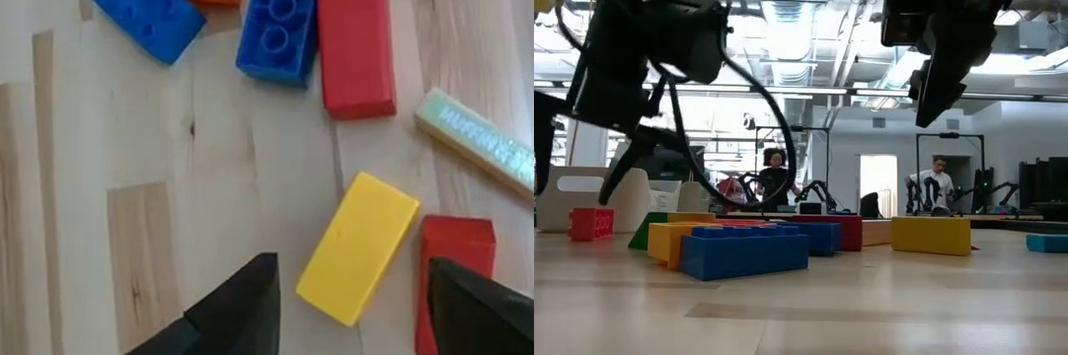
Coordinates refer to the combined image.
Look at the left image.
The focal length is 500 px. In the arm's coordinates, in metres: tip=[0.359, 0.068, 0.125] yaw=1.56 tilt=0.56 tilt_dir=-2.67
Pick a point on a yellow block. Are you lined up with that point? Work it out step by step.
Yellow block: pixel (358, 248)
Going straight down, the gripper lands at: (406, 265)
Offset right in the picture ≈ -0.017 m
Offset up in the picture ≈ 0.008 m
Picture right, in the arm's axes = (cos(yaw), sin(yaw)) = (cos(1.56), sin(1.56)) = (0.011, 1.000)
Picture up, in the arm's axes = (-sin(yaw), cos(yaw)) = (-1.000, 0.011)
Move = offset right × picture right + offset up × picture up = -0.017 × (0.011, 1.000) + 0.008 × (-1.000, 0.011) = (-0.008, -0.017) m
New position = tip + move = (0.359, 0.068) + (-0.008, -0.017) = (0.351, 0.051) m
Distance to move = √((-0.008)² + (-0.017)²) = 0.019 m
Lined up (within 0.02 m)? 0.019 < 0.02, so yes
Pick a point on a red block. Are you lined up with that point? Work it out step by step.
Red block: pixel (458, 239)
Going straight down, the gripper lands at: (406, 265)
Offset right in the picture ≈ 0.024 m
Offset up in the picture ≈ 0.011 m
Picture right, in the arm's axes = (cos(yaw), sin(yaw)) = (cos(1.56), sin(1.56)) = (0.011, 1.000)
Picture up, in the arm's axes = (-sin(yaw), cos(yaw)) = (-1.000, 0.011)
Move = offset right × picture right + offset up × picture up = 0.024 × (0.011, 1.000) + 0.011 × (-1.000, 0.011) = (-0.011, 0.024) m
New position = tip + move = (0.359, 0.068) + (-0.011, 0.024) = (0.348, 0.092) m
Distance to move = √((-0.011)² + 0.024²) = 0.026 m
Lined up (within 0.02 m)? 0.026 ≥ 0.02, so no
